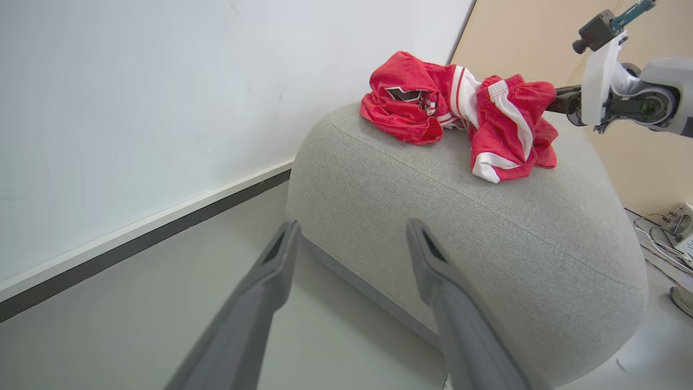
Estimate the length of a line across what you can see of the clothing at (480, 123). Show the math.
True size: about 29.1 cm
Endpoints: (362, 100), (555, 138)
Size in pixels = sqrt((555 - 362)^2 + (138 - 100)^2) = 197 px
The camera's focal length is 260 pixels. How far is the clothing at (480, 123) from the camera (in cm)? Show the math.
Depth = focal length * true size / size in pixels = 260 * 29.1 / 197 = 38.4 cm
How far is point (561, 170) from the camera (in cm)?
40.8
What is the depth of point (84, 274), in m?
0.448
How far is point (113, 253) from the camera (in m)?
0.475
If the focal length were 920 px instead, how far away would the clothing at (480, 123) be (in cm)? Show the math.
Depth = focal length * true size / size in pixels = 920 * 29.1 / 197 = 135.9 cm
